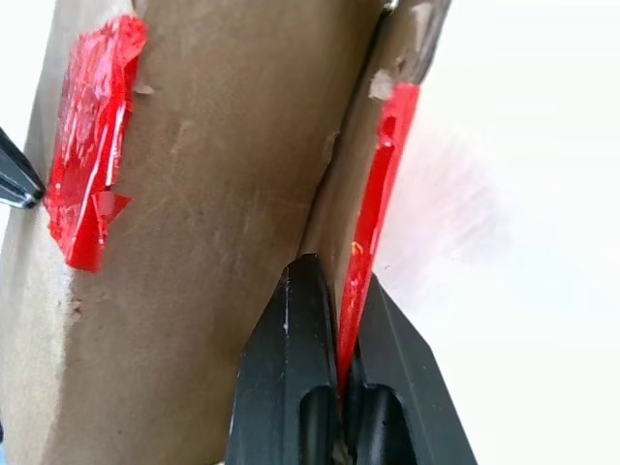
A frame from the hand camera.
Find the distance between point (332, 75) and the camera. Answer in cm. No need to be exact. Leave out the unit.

9

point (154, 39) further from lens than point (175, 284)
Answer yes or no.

no

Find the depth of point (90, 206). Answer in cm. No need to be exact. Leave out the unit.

7

